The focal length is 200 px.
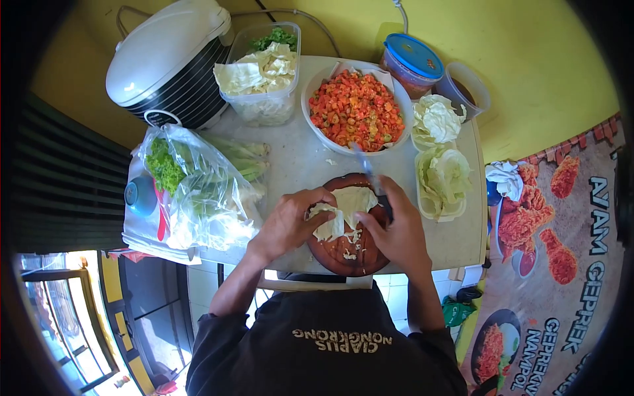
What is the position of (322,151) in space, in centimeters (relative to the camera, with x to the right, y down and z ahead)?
(0.2, -8.7, 39.6)

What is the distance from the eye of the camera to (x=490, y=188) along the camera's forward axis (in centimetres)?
104.3

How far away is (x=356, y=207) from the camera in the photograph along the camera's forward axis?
34.9cm

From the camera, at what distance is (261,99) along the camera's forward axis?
0.295 metres

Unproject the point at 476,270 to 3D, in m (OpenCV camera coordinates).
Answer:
(1.154, 0.560, 1.097)

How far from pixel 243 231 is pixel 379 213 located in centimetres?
24.2

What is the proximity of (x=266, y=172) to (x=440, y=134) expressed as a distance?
0.340 m

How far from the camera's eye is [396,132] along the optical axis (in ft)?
1.218

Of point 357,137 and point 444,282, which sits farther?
point 444,282

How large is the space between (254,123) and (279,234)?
24.5cm

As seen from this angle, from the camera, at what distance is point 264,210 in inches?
13.79

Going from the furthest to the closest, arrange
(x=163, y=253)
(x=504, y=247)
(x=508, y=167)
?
(x=504, y=247) > (x=508, y=167) > (x=163, y=253)

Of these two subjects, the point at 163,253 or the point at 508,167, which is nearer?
the point at 163,253

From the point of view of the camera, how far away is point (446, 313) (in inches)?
43.85

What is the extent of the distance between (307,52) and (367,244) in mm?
528

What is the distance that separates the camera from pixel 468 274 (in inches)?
43.02

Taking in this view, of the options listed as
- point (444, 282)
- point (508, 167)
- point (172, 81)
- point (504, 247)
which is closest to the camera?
point (172, 81)

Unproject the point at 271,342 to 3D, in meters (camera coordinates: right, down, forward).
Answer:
(-0.062, 0.186, 0.201)

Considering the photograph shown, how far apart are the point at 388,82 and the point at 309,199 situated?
307mm

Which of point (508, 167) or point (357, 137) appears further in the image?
point (508, 167)

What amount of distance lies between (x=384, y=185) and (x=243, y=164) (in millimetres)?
236

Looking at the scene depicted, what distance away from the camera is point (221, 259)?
359 mm

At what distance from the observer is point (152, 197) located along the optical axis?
1.159 feet
